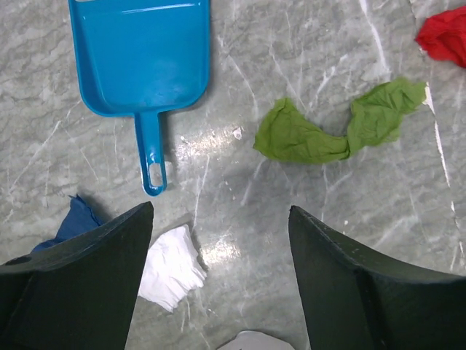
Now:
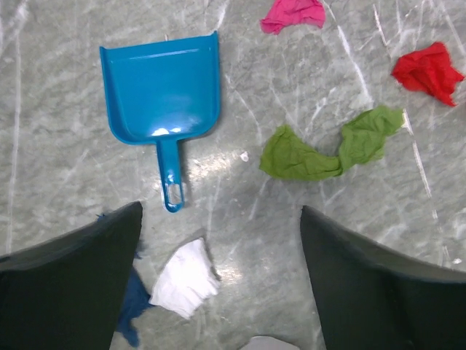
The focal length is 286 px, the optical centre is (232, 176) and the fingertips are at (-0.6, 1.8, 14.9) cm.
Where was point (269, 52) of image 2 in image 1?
[270, 10]
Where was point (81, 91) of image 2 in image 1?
[50, 52]
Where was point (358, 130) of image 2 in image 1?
[371, 107]
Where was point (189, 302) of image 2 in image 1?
[172, 294]
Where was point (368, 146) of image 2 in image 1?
[381, 125]
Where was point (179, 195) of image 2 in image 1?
[161, 176]
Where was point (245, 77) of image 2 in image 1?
[241, 40]
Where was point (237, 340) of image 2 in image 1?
[224, 333]
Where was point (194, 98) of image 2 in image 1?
[180, 64]
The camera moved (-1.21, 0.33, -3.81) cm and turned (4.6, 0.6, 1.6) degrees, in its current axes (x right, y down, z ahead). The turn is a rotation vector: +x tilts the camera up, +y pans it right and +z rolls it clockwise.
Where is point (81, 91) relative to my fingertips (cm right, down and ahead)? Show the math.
Match in image 1: (50, 52)
Lens distortion: small
Without the rotation = (50, 52) rotated by (-4.6, -0.6, -1.6) degrees = (48, 83)
Shift in x = 48 - 81 = -33 px
Pixels from centre = 48 - 232 = -184 px
Depth = (focal length * move right - pixels from centre * move ahead) / shift = (286 * (-1.21) - (-184) * (-3.81)) / (-33) = (-346.06 - 701.04) / (-33) = -1047.1 / (-33) = 31.7 cm
Right of the camera: about -16.8 cm
Down from the camera: about -9.6 cm
Offset = (right, down, depth) - fingertips = (-16.8, -9.6, 31.7) - (-0.6, 1.8, 14.9) = (-16.2, -11.4, 16.8) cm
Between the fingers? no
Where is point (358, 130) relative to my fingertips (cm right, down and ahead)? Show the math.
Match in image 1: (371, 107)
Lens distortion: small
Without the rotation = (371, 107) rotated by (-4.6, -0.6, -1.6) degrees = (363, 127)
Shift in x = 363 - 358 = 5 px, too small to triangulate
Depth by eye: about 29.2 cm
Right of the camera = (x - centre x) * depth / focal length = (358 - 232) * 29.2 / 286 = 12.9 cm
Down from the camera = (y - centre y) * depth / focal length = (130 - 176) * 29.2 / 286 = -4.7 cm
Offset = (right, down, depth) - fingertips = (12.9, -4.7, 29.2) - (-0.6, 1.8, 14.9) = (13.5, -6.5, 14.3) cm
Between the fingers? no
